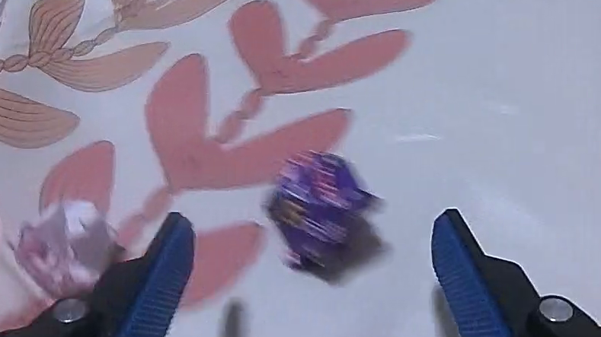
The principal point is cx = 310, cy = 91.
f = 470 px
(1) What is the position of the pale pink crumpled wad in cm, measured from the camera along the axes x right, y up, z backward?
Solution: (-9.9, -6.0, -16.2)
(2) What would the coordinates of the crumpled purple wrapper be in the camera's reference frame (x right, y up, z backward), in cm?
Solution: (0.1, -3.8, -15.1)
